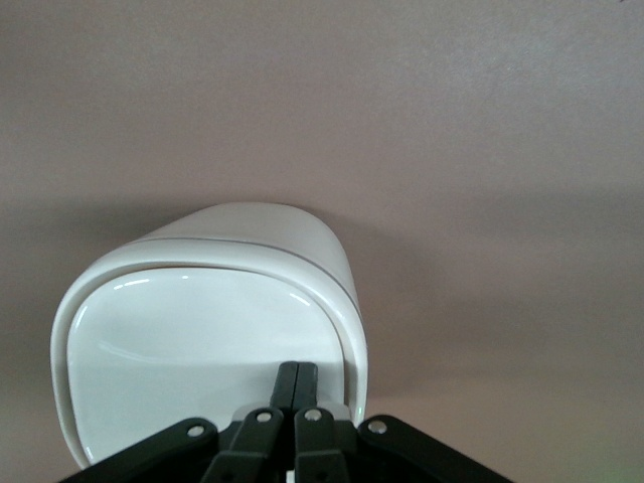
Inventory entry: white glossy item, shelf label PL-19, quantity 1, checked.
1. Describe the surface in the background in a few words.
A plain beige-grey surface
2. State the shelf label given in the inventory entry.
The shelf label is PL-19.
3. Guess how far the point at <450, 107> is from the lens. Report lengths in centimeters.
24.3
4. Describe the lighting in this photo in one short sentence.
The lighting is dim and soft, with blurry shadows on the background.
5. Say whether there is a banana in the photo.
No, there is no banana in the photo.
